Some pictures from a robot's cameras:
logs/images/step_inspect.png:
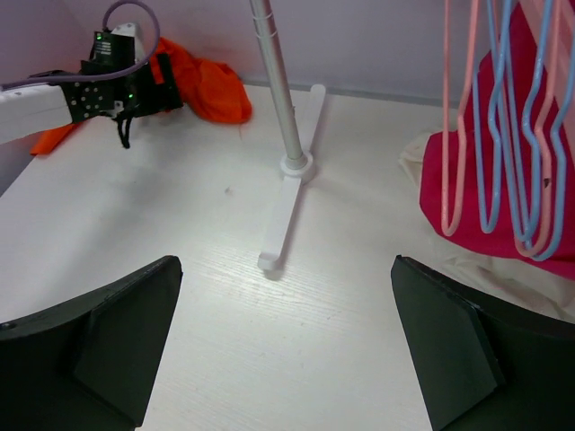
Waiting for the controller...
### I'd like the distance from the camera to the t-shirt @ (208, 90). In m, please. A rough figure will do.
0.71

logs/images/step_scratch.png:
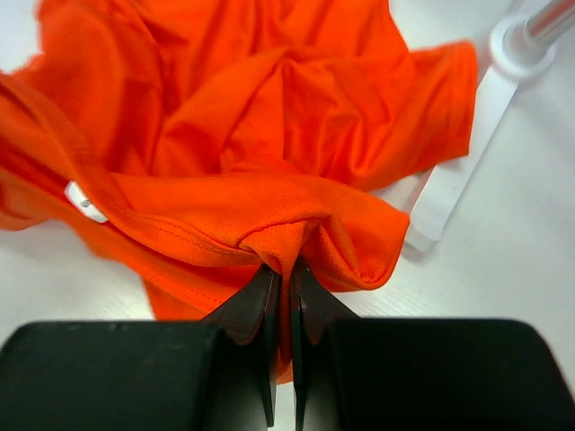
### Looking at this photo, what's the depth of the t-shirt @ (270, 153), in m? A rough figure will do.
0.26

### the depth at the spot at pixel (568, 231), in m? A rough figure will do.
0.29

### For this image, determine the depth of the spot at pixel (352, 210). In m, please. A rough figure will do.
0.17

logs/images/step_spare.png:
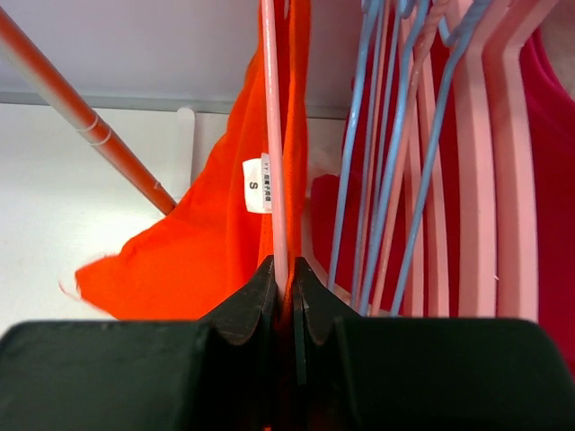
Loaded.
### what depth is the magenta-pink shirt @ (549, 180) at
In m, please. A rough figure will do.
0.22

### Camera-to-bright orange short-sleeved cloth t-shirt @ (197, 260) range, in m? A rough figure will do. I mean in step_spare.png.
0.49

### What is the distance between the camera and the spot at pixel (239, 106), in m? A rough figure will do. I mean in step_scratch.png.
0.26

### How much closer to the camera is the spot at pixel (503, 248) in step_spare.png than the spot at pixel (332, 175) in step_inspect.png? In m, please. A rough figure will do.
0.43

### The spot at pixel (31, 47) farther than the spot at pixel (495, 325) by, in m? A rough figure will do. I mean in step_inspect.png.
0.67

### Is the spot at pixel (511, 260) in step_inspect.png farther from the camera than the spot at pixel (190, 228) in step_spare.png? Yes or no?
No

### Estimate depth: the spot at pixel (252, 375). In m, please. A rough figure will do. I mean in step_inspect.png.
0.45

